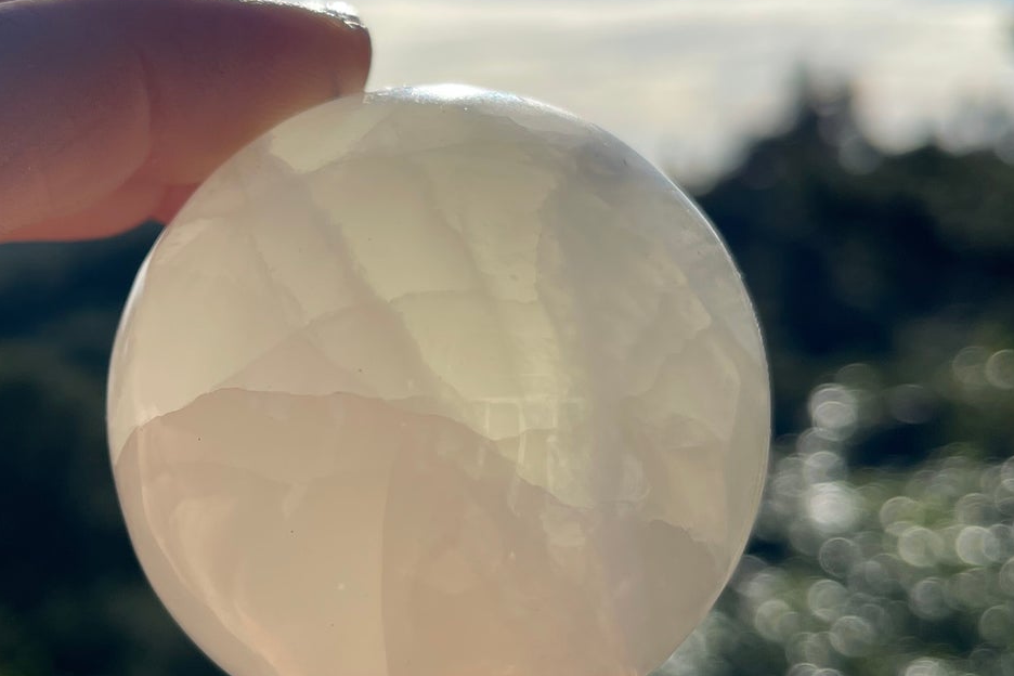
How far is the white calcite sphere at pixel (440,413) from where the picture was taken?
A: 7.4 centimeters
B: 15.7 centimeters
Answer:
B: 15.7 centimeters
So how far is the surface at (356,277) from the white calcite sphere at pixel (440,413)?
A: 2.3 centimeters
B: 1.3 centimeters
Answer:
B: 1.3 centimeters
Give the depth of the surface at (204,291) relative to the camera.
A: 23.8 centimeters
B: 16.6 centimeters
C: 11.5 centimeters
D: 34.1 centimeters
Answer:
B: 16.6 centimeters
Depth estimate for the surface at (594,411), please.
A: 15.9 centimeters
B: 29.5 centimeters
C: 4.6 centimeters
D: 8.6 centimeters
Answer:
A: 15.9 centimeters
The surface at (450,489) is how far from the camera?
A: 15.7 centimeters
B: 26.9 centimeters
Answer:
A: 15.7 centimeters
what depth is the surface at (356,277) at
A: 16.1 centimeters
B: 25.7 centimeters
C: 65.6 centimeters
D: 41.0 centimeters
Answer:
A: 16.1 centimeters
